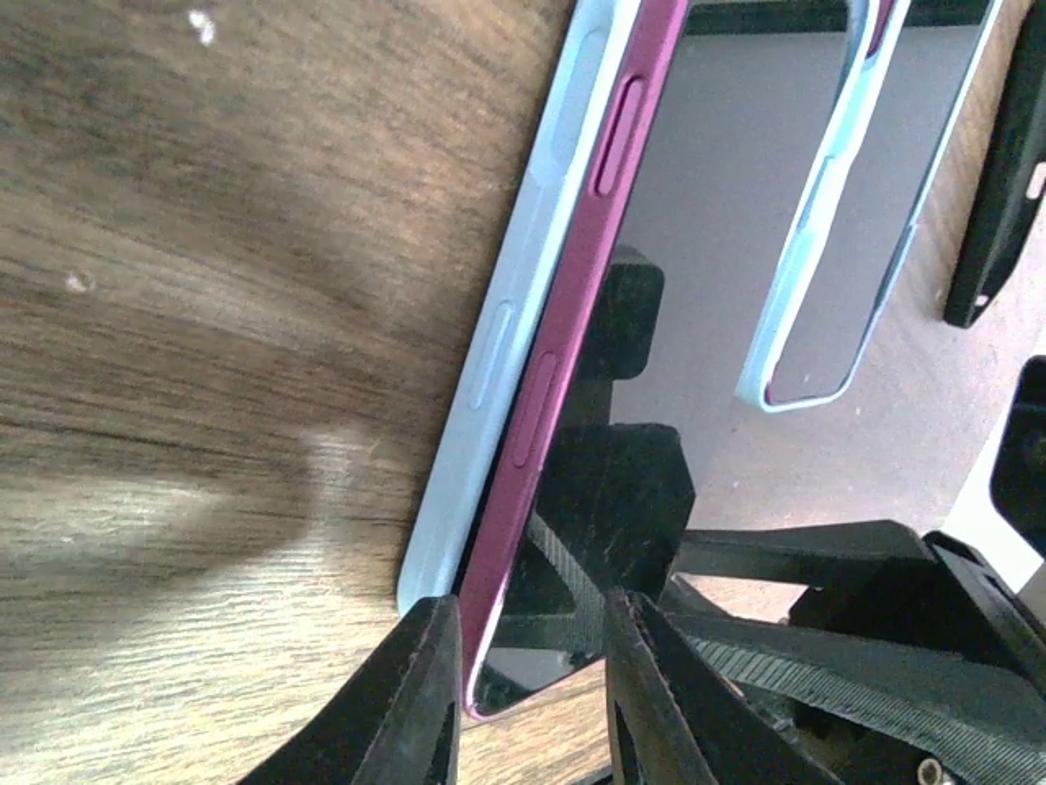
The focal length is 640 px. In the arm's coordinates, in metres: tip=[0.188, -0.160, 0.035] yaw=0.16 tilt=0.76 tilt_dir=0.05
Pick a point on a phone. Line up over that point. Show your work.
Phone: at (543, 213)
Where the gripper would land: (486, 591)
Error right in the picture ≈ 0.024 m
Error up in the picture ≈ 0.054 m
Picture right, in the arm's axes = (cos(yaw), sin(yaw)) = (cos(0.16), sin(0.16)) = (0.987, 0.159)
Picture up, in the arm's axes = (-sin(yaw), cos(yaw)) = (-0.159, 0.987)
Move = error right * picture right + error up * picture up = 0.024 * (0.987, 0.159) + 0.054 * (-0.159, 0.987) = (0.015, 0.057) m
Goal = tip + move = (0.188, -0.160) + (0.015, 0.057) = (0.203, -0.103) m
Length of the move = sqrt(0.015^2 + 0.057^2) = 0.059 m
Lined up before the move (within 0.02 m)? 0.059 >= 0.02, so no
